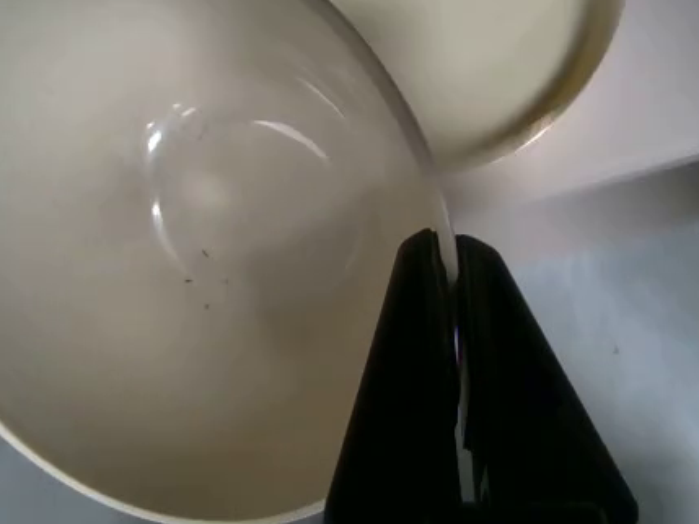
**What depth would a depth sensor at the camera report for pixel column 344, row 378?**
167mm.

**Please give distance of pixel column 590, row 397 from pixel column 69, row 217.**
578mm.

**Depth to the bowl seen at column 168, row 253, please.**
191mm.

